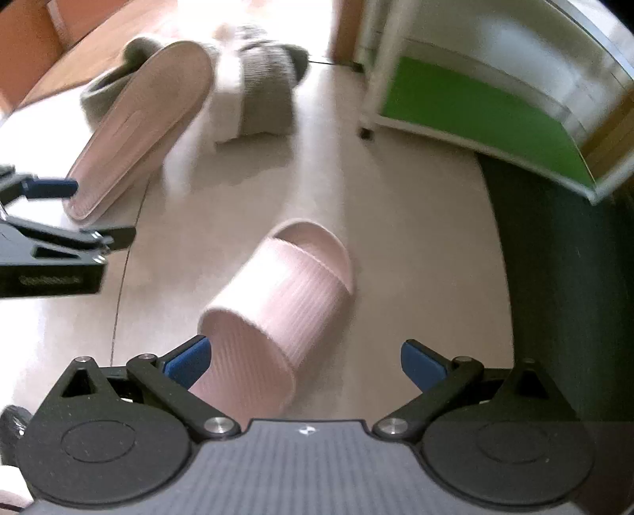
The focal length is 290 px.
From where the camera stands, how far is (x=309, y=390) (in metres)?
0.25

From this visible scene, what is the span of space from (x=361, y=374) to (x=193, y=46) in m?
0.39

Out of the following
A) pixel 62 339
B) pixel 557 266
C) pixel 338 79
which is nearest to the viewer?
pixel 62 339

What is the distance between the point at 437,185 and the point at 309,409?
29.9cm

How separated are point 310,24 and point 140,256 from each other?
0.59 meters

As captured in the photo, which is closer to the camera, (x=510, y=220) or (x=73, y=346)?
(x=73, y=346)

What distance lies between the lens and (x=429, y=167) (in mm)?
347

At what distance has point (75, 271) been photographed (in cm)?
10.5

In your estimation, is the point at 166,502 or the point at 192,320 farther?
the point at 192,320

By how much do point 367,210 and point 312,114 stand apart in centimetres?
16.4

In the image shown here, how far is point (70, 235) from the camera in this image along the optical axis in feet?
0.38

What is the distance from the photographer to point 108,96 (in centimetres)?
24.1

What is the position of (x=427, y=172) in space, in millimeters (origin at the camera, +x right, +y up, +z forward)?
(153, 132, 343)

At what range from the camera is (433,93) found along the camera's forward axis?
0.35 meters

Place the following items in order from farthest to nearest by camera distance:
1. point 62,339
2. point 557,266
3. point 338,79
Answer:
point 338,79, point 557,266, point 62,339

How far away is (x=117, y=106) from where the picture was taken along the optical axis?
244 millimetres

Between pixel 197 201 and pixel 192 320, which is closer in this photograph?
pixel 192 320

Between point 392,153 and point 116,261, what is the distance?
1.165ft

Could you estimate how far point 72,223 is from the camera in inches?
10.99

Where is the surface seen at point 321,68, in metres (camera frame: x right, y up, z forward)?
(0.020, 0.341, 0.401)

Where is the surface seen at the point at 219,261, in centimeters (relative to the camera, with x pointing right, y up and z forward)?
(-8.9, 1.3, 28.1)

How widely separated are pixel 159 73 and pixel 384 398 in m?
0.41

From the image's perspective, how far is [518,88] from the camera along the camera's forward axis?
1.271 feet
